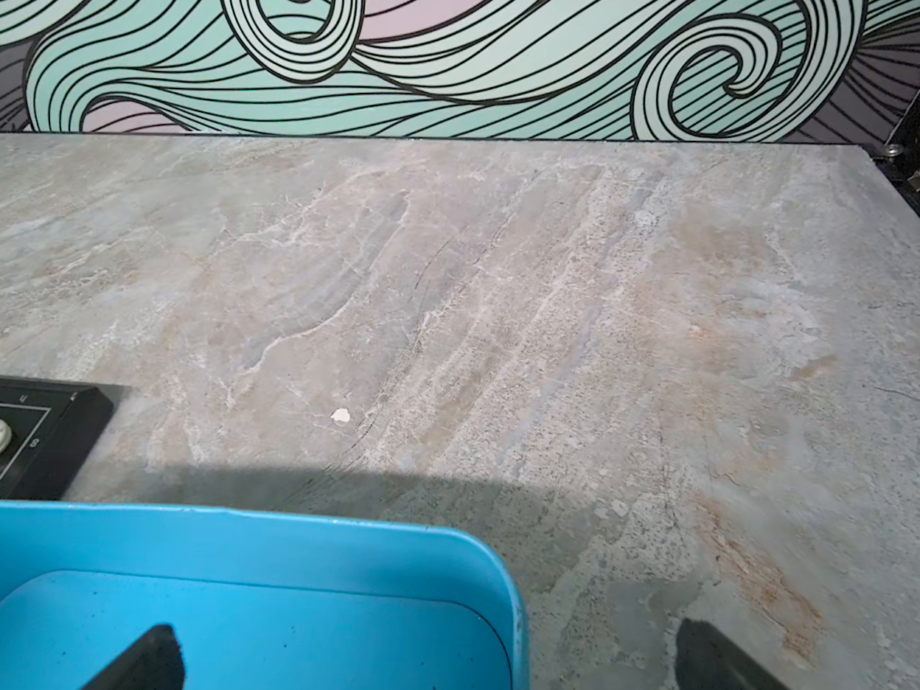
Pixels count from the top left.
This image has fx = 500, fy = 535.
Is the gripper currently to the right of the empty blue tray at pixel <233, 524>, so that it must move left?
Yes.
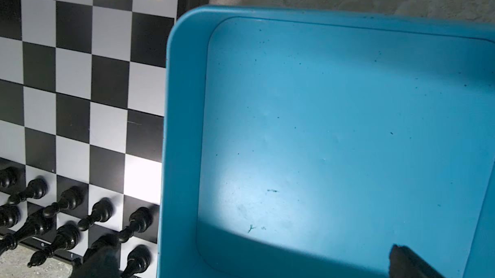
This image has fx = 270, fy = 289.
Is the gripper currently to the right of the board at pixel <40, 55>, so that it must move left?
Yes.
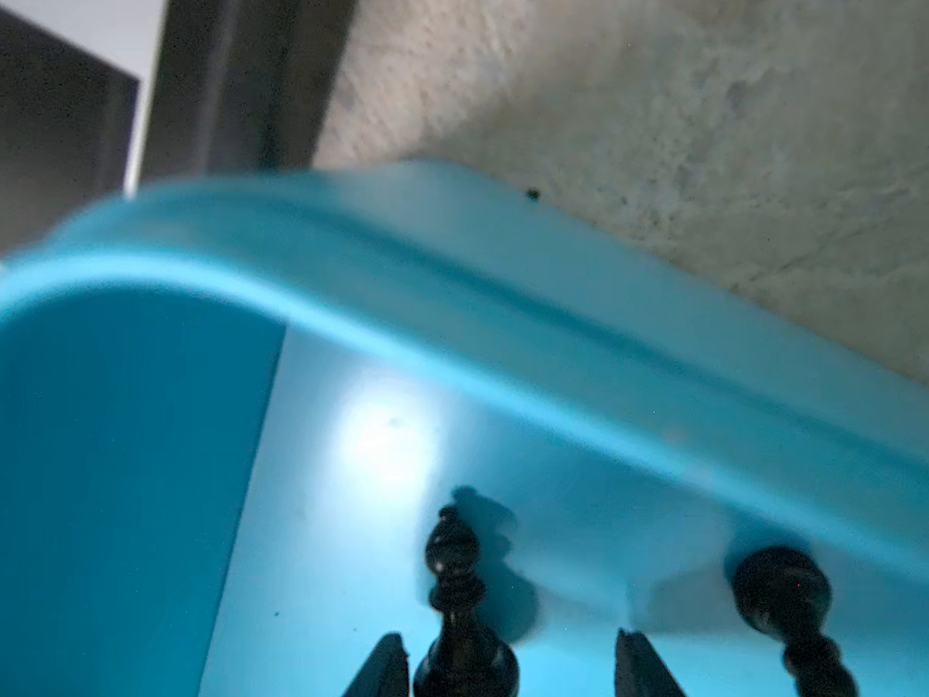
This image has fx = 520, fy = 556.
Is the gripper currently to the right of the blue tray at pixel <83, 549>, so that it must move left?
Yes.
